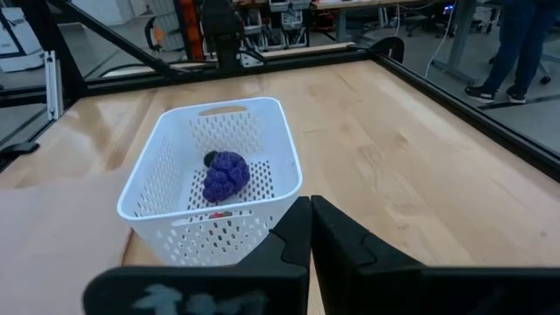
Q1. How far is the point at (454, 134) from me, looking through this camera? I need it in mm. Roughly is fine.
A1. The camera is 444 mm from the point at (454, 134).

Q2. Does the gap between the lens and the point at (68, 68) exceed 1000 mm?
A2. no

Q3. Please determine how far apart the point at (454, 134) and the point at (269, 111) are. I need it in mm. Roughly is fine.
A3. They're about 299 mm apart.

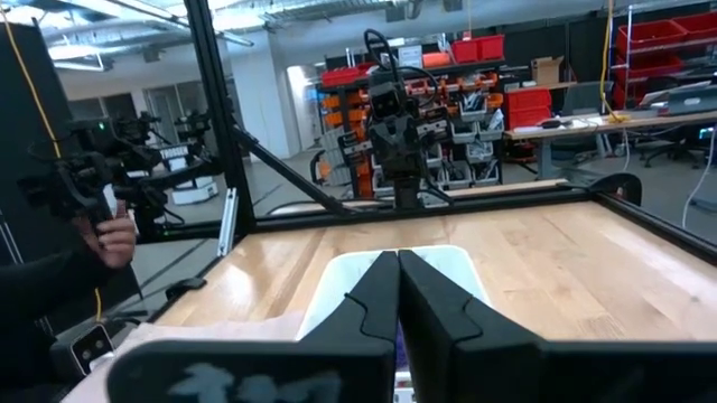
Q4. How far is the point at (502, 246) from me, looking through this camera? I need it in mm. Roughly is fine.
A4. The camera is 619 mm from the point at (502, 246).

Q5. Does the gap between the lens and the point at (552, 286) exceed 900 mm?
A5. no

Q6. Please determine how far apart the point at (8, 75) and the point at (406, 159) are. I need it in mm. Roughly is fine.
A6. They're about 2600 mm apart.

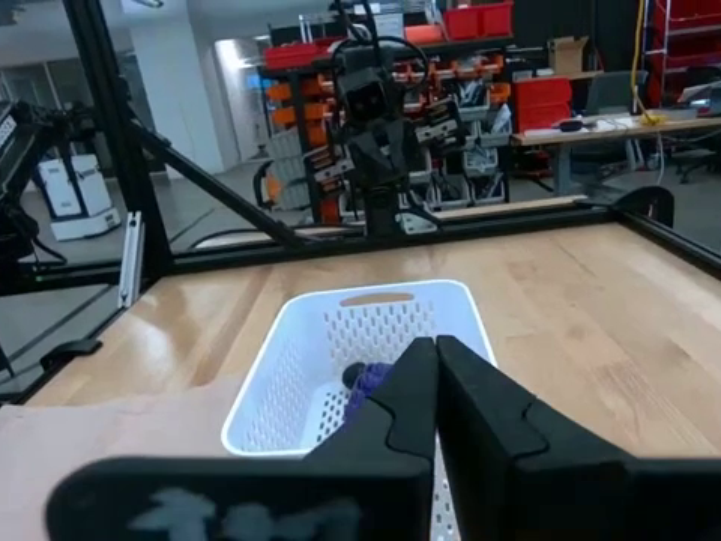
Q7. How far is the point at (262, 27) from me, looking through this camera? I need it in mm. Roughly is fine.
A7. The camera is 5076 mm from the point at (262, 27).

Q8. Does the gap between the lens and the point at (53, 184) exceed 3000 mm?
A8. yes

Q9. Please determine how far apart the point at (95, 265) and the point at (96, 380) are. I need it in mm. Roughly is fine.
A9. They're about 428 mm apart.

